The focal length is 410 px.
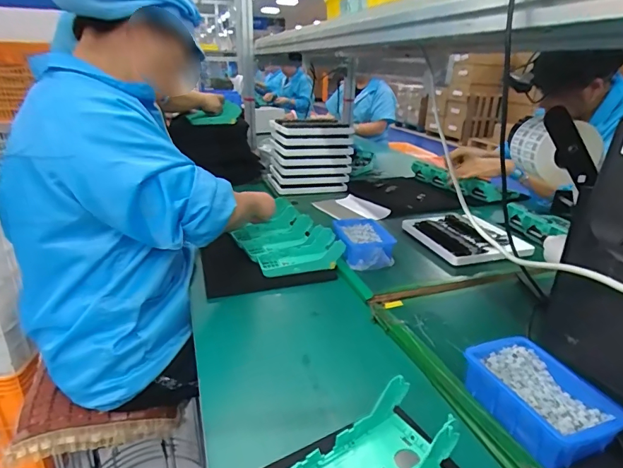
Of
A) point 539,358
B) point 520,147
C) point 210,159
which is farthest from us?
point 210,159

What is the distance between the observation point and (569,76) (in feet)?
3.662

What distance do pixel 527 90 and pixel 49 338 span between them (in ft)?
4.324

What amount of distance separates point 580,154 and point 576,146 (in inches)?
0.56

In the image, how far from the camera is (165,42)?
32.40 inches

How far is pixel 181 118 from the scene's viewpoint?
139.0cm

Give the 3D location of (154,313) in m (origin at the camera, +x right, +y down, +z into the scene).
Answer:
(-0.278, 0.141, 0.730)

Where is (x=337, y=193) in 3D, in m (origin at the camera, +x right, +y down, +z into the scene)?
(0.085, -0.130, 1.329)

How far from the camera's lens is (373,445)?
1.450ft

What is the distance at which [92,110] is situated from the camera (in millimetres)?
617

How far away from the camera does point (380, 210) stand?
3.589 feet

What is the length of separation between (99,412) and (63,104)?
0.548m

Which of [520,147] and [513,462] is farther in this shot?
[520,147]

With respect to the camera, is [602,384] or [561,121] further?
[561,121]

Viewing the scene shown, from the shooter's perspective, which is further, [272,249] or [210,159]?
[210,159]

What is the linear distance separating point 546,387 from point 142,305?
2.014 ft

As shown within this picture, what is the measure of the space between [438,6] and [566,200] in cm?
41.8

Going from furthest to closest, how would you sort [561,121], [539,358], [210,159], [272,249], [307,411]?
1. [210,159]
2. [272,249]
3. [307,411]
4. [561,121]
5. [539,358]

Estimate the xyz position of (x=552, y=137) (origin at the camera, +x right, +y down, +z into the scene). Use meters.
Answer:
(0.334, -0.134, 0.570)

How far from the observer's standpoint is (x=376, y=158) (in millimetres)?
1625

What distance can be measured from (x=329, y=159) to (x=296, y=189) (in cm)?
14.1

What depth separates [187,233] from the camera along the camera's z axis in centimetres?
69.8

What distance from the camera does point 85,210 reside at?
64.3 centimetres
